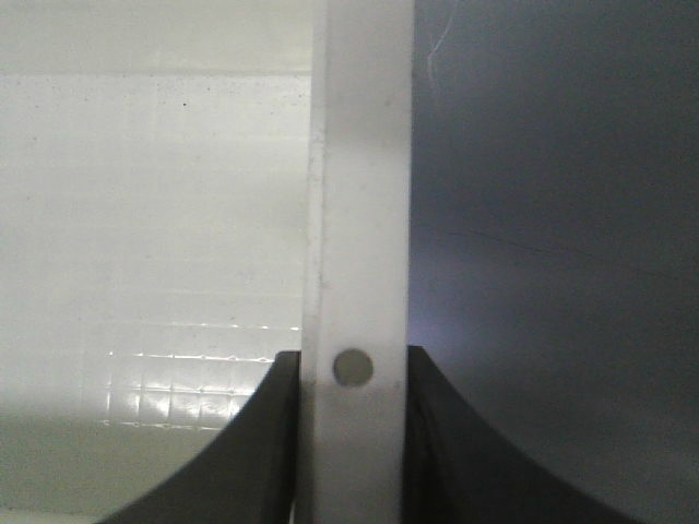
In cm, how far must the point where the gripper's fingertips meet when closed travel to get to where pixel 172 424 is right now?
21.4

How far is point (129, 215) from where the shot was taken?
0.312 meters

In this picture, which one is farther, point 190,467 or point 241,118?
point 241,118

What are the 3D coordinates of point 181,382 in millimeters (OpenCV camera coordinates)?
(-92, 76, 301)

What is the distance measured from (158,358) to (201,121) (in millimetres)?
136

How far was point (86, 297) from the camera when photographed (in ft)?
1.020

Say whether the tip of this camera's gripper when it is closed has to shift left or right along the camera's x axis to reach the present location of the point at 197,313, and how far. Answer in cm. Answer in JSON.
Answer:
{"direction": "left", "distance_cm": 8.5}

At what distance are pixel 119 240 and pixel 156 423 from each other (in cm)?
10.4

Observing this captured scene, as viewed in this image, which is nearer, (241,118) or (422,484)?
(422,484)

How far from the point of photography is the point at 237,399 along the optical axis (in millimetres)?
297

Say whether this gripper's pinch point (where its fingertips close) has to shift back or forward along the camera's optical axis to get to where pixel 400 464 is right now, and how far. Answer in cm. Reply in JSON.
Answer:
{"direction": "back", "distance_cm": 2.5}

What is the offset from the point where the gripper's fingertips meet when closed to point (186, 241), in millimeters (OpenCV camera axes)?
(-92, -32, 188)

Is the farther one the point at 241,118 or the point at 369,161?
the point at 241,118

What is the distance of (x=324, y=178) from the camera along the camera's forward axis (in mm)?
94

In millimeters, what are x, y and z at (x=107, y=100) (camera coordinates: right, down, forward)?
(-140, -83, 317)

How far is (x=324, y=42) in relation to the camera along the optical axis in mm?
97

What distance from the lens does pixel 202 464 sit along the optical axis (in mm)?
78

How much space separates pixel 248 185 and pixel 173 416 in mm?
134

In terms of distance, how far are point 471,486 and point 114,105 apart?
309 millimetres

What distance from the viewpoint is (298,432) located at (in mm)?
99

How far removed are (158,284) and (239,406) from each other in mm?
82

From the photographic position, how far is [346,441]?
0.089 metres

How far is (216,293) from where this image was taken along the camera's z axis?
30.6 cm

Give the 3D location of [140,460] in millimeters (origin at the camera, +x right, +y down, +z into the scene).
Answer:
(-113, 117, 297)

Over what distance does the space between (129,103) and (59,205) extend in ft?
0.235
